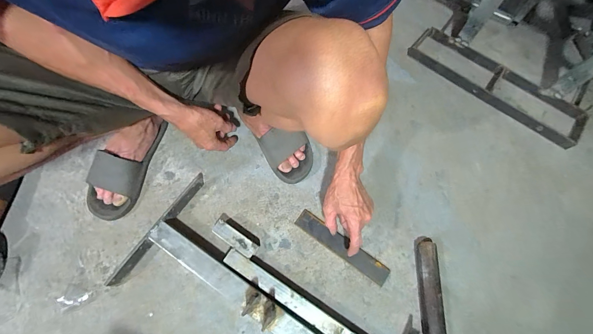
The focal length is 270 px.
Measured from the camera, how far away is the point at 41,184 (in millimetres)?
576

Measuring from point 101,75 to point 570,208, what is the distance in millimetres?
938

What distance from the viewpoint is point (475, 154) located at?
0.658 metres

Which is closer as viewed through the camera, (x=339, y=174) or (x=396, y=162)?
(x=339, y=174)

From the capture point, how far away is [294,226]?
0.561m

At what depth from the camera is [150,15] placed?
23.4cm

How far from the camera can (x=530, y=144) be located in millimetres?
652

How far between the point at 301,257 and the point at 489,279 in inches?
15.11

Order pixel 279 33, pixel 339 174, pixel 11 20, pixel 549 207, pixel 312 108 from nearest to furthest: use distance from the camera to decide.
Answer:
pixel 312 108 < pixel 279 33 < pixel 11 20 < pixel 339 174 < pixel 549 207

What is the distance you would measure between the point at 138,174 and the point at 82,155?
14.9cm

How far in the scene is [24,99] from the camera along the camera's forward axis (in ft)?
1.066

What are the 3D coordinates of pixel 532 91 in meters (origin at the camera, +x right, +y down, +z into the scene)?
(0.636, -0.203, 0.719)

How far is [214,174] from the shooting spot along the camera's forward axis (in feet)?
1.968

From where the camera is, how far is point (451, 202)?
1.969 ft

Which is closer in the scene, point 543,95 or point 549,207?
point 549,207

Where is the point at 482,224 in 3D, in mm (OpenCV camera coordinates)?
(409, 127, 585)

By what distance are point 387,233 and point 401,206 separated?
0.230 ft

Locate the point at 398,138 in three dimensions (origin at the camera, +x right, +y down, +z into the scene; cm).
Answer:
(25.1, -7.0, 65.7)

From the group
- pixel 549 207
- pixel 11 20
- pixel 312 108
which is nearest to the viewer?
pixel 312 108

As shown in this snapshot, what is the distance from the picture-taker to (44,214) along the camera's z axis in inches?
21.78

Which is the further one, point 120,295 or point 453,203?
point 453,203

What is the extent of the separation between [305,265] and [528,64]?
0.835 m

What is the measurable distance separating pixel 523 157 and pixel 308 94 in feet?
2.242
